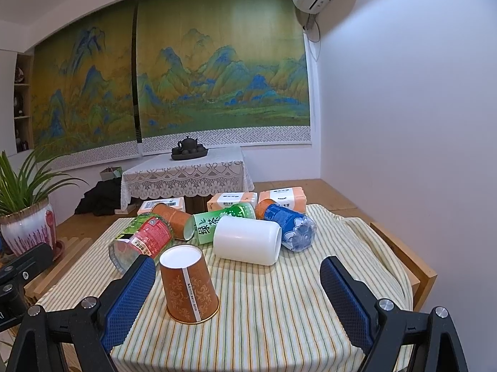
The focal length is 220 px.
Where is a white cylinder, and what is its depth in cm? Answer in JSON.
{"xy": [240, 239], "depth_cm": 33.2}
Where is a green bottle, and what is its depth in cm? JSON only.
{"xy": [207, 221], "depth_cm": 40.4}
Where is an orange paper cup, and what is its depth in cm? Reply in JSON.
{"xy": [193, 301], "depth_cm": 23.2}
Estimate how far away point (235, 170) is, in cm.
116.7
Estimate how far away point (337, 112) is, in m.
1.415
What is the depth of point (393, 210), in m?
0.906
